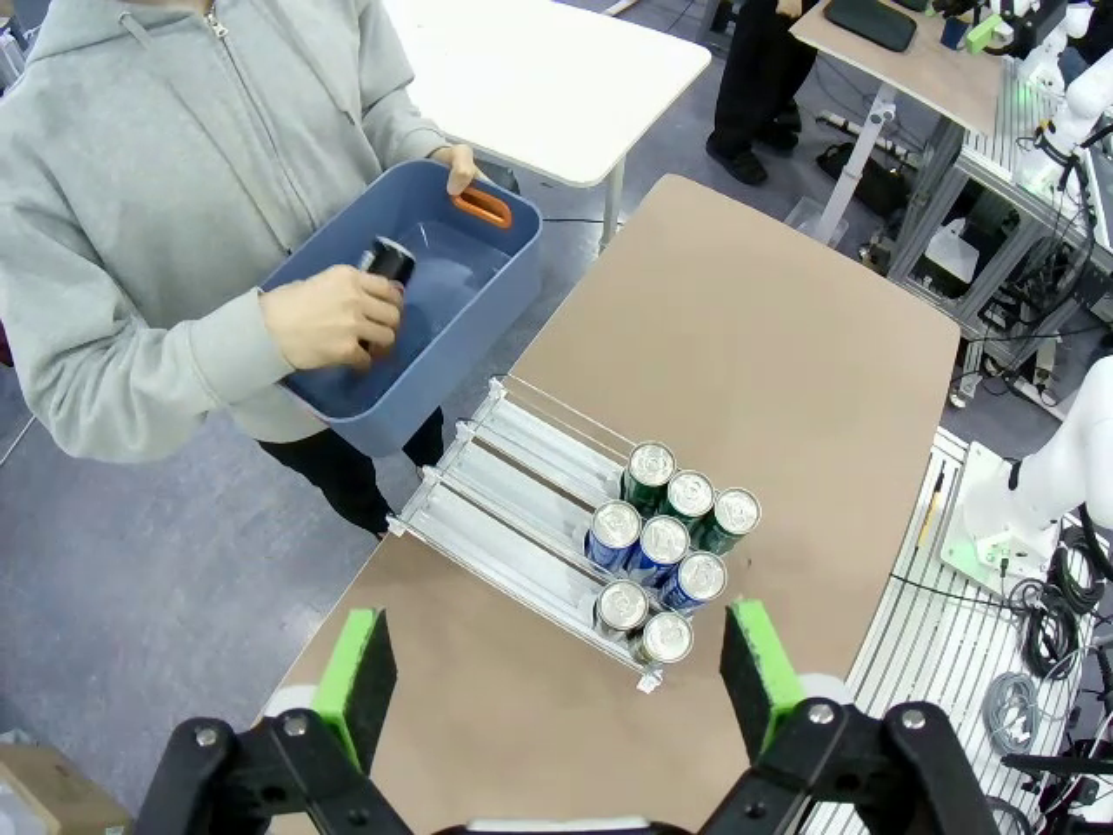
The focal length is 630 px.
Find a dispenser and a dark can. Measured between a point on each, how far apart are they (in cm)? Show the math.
Dispenser: at (505, 505), depth ≈ 78.2 cm
Dark can: at (385, 263), depth ≈ 56.0 cm
Offset across the image ≈ 27.1 cm
Depth offset = 78.2 − 56.0 = 22.2 cm
Distance = √(offset across the image² + depth offset²) = √(27.1² + 22.2²) = 35.0 cm
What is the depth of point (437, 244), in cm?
67.4
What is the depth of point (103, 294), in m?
0.423
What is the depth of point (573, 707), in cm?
68.3
